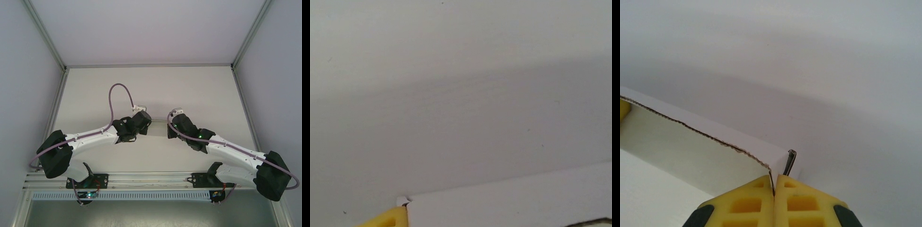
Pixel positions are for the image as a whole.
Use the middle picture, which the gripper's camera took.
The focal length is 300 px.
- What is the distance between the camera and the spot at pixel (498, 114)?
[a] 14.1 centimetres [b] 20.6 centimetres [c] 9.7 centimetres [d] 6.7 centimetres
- [b] 20.6 centimetres
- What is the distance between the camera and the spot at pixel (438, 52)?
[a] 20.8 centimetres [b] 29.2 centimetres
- [a] 20.8 centimetres
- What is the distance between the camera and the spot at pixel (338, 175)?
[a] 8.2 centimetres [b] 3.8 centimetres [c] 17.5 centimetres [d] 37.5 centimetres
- [c] 17.5 centimetres
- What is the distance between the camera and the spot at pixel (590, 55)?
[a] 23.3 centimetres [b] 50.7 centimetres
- [a] 23.3 centimetres
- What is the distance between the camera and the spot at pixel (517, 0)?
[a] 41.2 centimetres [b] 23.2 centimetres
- [b] 23.2 centimetres
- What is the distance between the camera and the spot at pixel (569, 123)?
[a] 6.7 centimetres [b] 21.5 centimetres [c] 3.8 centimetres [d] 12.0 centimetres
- [b] 21.5 centimetres
